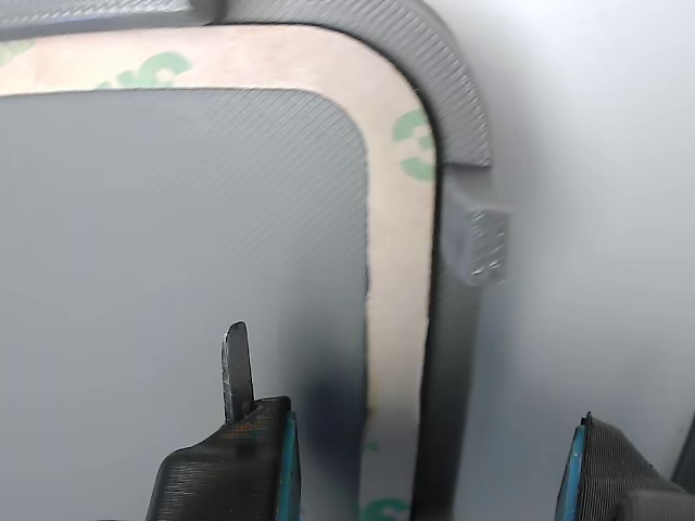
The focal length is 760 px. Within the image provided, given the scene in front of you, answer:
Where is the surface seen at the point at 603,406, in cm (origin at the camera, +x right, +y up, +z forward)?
(6.7, -3.6, 19.4)

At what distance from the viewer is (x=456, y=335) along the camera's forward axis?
0.453 feet

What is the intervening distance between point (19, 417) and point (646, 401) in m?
0.165

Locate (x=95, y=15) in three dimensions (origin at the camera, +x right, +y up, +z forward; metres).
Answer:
(-0.040, 0.040, 0.101)

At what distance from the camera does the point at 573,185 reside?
0.546ft

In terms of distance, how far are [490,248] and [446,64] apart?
1.22 inches

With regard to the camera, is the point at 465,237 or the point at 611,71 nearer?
the point at 465,237

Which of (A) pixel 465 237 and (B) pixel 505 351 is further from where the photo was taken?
(B) pixel 505 351

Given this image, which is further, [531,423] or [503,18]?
[531,423]

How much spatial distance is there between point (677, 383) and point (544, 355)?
4.3 centimetres

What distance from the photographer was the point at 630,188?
0.545ft

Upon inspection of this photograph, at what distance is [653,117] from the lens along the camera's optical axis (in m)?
0.158

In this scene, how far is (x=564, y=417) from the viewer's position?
0.646 feet

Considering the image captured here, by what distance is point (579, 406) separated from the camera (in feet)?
0.640

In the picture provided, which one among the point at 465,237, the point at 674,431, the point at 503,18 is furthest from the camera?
the point at 674,431

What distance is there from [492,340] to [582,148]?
0.178 ft

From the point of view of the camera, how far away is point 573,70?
15.5cm

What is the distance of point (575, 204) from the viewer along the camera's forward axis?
0.554 feet

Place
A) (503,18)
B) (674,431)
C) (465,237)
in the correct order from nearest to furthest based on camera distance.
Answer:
(465,237), (503,18), (674,431)

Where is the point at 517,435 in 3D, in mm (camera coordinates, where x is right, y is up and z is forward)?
(44, -44, 200)

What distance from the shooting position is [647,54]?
0.498ft

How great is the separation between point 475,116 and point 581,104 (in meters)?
0.052

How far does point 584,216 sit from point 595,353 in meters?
0.039
